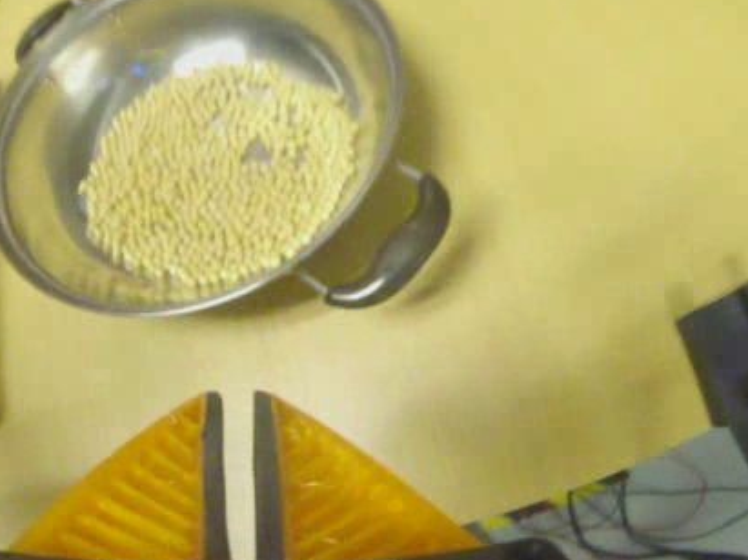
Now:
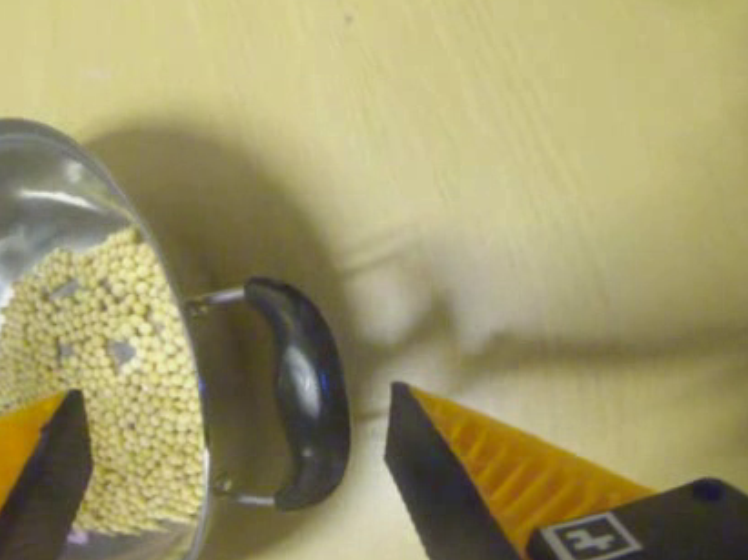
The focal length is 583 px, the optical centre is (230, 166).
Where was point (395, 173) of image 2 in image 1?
[430, 3]
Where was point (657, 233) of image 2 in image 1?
[572, 15]
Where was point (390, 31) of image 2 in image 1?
out of view
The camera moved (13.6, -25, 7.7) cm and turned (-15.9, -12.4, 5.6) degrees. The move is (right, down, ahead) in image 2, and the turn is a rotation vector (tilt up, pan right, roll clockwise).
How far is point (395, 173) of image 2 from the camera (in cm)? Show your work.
Same point in image 1: (430, 3)
Lens distortion: too large to triangulate
Estimated depth ~ 22.1 cm
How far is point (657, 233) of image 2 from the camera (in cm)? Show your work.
Same point in image 1: (572, 15)
Lens distortion: too large to triangulate
Estimated depth ~ 15.9 cm
